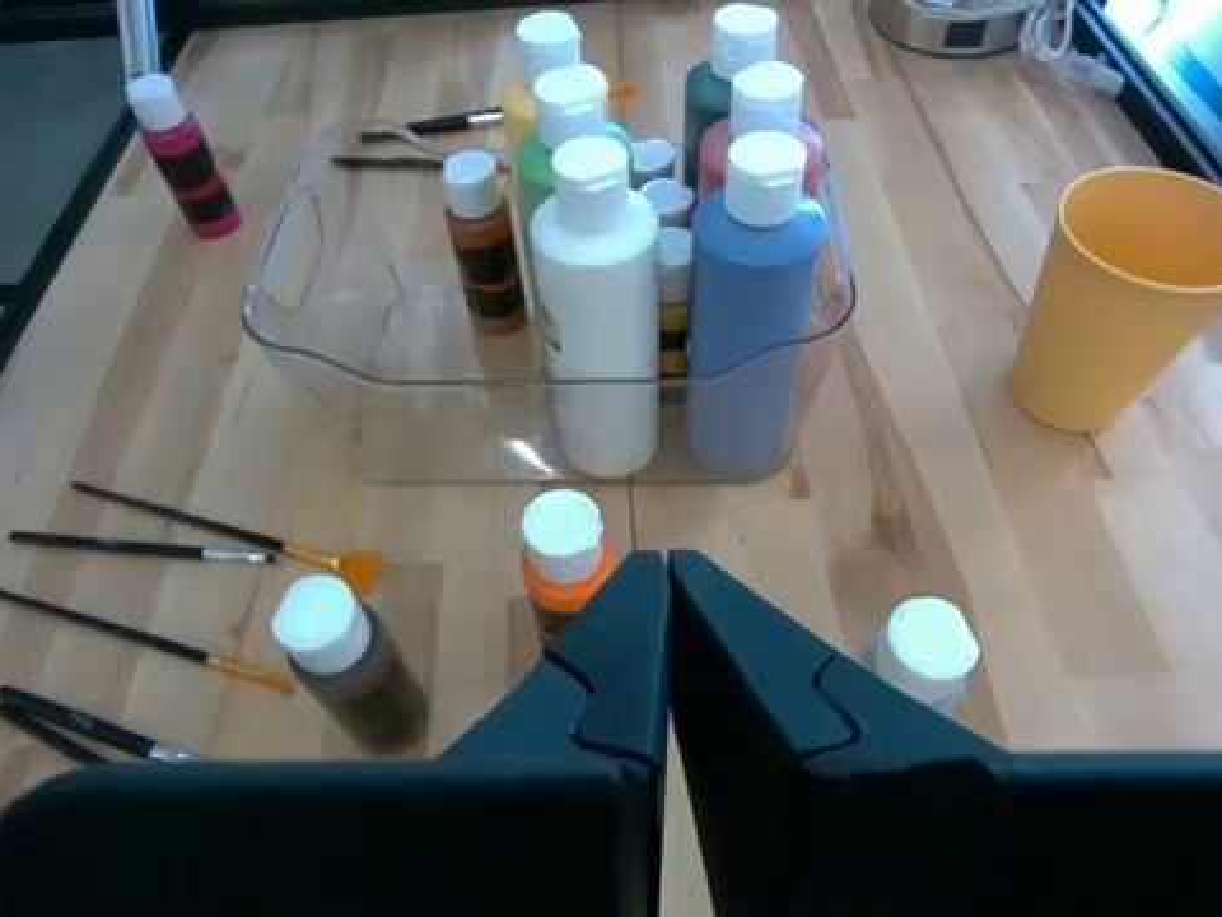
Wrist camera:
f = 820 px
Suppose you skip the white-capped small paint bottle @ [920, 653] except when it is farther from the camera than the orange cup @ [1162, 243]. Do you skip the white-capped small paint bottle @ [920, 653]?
yes
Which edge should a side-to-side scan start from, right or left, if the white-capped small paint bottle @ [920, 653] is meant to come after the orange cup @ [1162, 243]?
right
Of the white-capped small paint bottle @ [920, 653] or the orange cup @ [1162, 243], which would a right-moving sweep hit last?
the orange cup
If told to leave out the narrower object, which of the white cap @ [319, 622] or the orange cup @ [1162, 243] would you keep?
the orange cup
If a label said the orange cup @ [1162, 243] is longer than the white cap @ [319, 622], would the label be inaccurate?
no
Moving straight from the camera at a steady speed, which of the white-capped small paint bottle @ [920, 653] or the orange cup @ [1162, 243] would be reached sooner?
the white-capped small paint bottle
